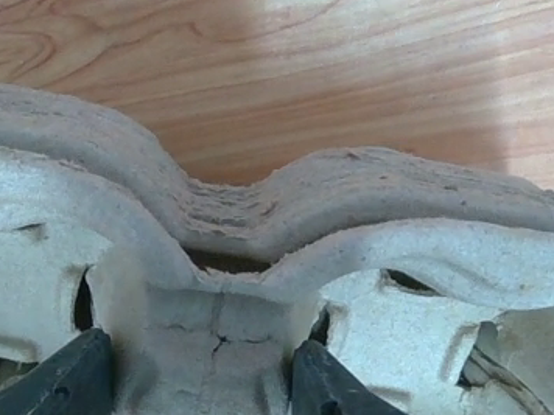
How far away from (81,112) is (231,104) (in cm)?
6.5

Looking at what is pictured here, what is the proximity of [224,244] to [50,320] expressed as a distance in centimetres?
6.8

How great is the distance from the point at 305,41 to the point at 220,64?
0.085ft

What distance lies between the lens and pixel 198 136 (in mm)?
209

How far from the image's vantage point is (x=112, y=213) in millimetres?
121

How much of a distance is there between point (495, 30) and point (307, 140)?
6.3cm

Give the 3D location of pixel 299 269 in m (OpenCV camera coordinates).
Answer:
(0.004, 0.012, 0.129)

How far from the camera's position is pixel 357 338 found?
185 mm

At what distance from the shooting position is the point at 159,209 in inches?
5.42

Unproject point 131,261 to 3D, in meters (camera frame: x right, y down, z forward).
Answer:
(-0.030, 0.011, 0.134)

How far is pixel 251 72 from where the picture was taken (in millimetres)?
204

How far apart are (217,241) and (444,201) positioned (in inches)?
1.85

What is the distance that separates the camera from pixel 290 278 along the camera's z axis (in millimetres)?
130

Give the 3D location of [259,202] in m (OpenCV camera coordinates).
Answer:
(-0.004, -0.001, 0.158)

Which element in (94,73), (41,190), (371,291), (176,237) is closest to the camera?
(41,190)

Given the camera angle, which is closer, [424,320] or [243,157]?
[424,320]

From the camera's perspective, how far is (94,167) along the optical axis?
130 mm

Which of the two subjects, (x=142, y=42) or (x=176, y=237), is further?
(x=142, y=42)

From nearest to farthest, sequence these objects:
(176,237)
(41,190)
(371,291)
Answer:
(41,190) → (176,237) → (371,291)

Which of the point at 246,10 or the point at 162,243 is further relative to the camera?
the point at 246,10

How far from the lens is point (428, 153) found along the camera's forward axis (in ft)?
0.718

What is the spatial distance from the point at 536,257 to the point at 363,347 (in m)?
0.068

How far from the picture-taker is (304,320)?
14.3 cm
